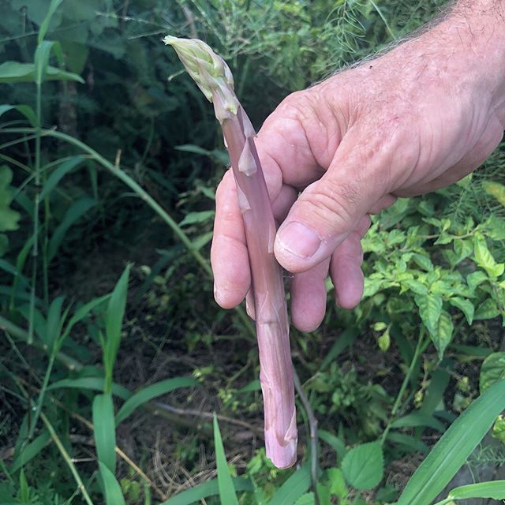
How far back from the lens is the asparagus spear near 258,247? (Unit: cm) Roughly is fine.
That's 38 cm.
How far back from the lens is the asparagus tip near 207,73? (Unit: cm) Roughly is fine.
That's 34 cm.
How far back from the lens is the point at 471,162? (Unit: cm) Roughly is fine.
That's 46 cm.
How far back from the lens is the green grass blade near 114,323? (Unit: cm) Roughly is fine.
That's 49 cm.
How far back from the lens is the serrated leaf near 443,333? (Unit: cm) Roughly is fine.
That's 42 cm.
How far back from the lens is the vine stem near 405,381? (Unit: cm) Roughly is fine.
That's 48 cm.
